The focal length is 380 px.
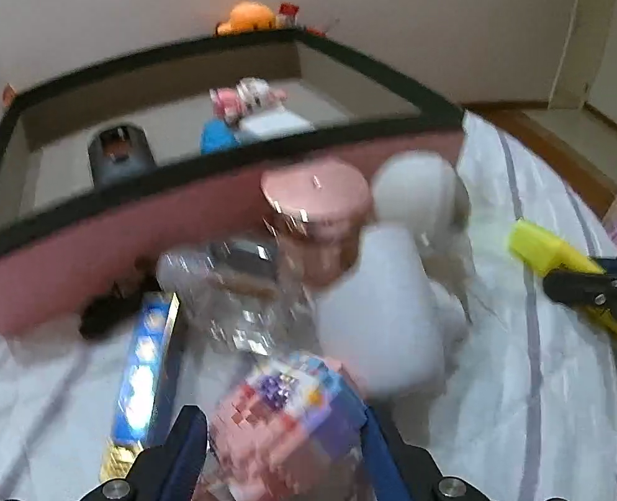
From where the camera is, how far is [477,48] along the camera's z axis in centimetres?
185.5

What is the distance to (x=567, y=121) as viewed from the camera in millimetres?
2524

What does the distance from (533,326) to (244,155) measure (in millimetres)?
158

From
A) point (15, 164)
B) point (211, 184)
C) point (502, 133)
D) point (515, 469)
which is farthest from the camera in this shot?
point (502, 133)

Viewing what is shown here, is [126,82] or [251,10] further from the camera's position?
[251,10]

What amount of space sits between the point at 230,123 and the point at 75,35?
3.553 feet

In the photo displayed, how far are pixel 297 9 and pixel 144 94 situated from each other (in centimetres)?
119.5

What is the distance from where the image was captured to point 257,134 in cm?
23.0

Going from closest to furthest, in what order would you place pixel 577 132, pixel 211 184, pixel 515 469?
pixel 515 469
pixel 211 184
pixel 577 132

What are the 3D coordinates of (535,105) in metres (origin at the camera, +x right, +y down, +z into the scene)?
(1.809, -1.230, 2.521)

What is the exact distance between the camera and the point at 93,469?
0.107 m

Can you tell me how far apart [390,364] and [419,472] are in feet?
0.131

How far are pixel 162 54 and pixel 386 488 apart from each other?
1.195 feet

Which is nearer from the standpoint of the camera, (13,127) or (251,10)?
(13,127)

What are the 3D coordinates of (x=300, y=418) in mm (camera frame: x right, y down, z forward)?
(-2, 45, 96)

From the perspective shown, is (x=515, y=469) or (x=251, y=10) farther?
(x=251, y=10)

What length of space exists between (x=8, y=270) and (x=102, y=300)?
0.155 ft

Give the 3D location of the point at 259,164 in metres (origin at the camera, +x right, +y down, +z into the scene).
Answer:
(-0.021, -0.038, 0.164)

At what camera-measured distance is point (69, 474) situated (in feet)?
0.341

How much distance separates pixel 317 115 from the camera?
0.305 metres

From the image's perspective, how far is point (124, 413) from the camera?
11.0cm

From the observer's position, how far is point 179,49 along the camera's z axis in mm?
310

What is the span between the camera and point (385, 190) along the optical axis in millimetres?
150
